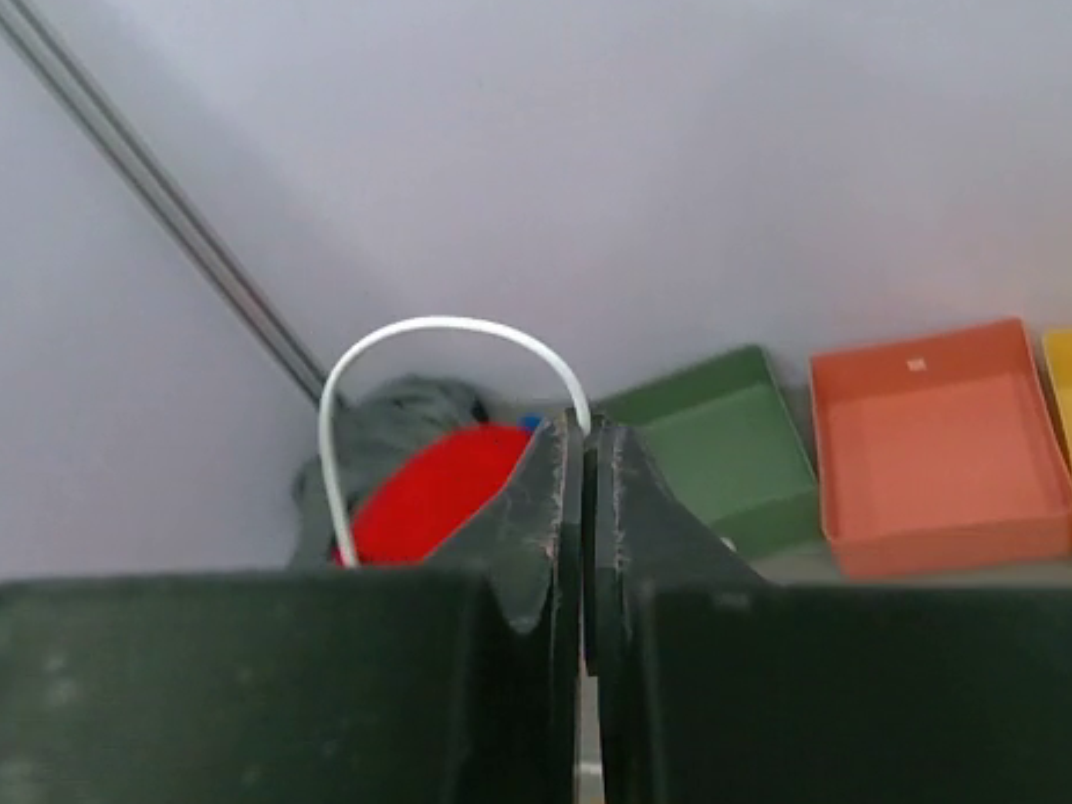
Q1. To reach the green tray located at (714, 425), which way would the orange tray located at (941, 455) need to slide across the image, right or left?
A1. left

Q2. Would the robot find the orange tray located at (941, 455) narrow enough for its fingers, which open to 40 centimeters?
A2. yes

